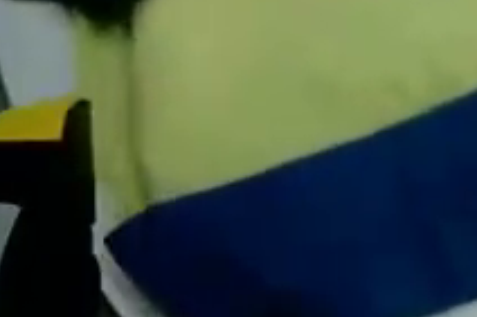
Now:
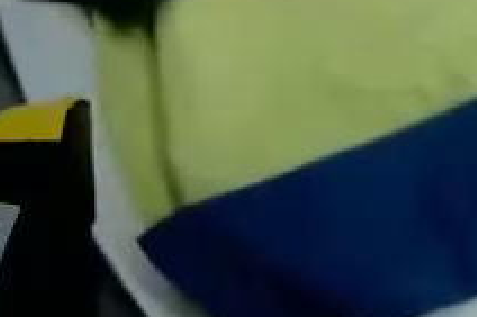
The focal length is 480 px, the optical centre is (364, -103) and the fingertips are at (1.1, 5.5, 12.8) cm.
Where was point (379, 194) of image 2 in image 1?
[354, 196]
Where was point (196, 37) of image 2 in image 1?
[174, 33]
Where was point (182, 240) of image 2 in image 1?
[150, 241]
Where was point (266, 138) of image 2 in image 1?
[242, 136]
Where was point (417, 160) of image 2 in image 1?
[398, 160]
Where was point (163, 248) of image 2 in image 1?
[128, 249]
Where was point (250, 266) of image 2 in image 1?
[215, 269]
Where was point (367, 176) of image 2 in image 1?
[345, 176]
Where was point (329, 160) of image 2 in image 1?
[307, 160]
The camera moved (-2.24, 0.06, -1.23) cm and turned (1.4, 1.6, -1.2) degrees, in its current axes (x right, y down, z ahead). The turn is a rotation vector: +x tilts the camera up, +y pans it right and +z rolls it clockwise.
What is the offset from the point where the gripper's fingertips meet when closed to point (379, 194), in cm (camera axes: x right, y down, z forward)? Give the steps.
In image 1: (354, 196)
Lens distortion: too large to triangulate
Depth ≈ 21.5 cm
Right of the camera ≈ 0.8 cm
Down from the camera ≈ 15.5 cm
From the fingertips = (right, down, depth) - fingertips = (0.8, 15.5, 21.5) - (1.1, 5.5, 12.8) = (-0.3, 10.0, 8.7) cm
Between the fingers? no
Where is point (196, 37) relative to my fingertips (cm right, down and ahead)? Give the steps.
In image 1: (174, 33)
Lens distortion: too large to triangulate
Depth ≈ 28.7 cm
Right of the camera ≈ -10.8 cm
Down from the camera ≈ 9.0 cm
From the fingertips = (right, down, depth) - fingertips = (-10.8, 9.0, 28.7) - (1.1, 5.5, 12.8) = (-11.9, 3.5, 15.9) cm
Between the fingers? no
